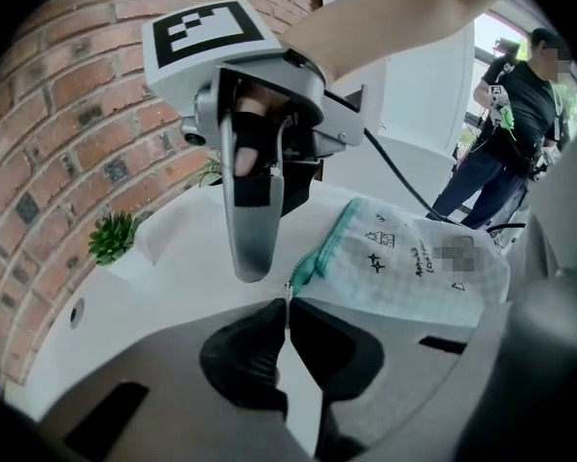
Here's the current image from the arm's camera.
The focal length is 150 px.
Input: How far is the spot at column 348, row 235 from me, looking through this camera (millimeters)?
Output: 147 millimeters
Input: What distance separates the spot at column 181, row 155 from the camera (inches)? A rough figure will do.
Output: 10 inches
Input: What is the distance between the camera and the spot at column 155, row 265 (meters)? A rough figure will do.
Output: 0.16 meters
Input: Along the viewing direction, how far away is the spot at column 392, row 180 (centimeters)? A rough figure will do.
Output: 60 centimeters
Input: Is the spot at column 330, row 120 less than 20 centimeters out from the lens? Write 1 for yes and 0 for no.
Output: 1
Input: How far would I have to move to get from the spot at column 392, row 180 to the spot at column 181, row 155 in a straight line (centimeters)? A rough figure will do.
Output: 82 centimeters
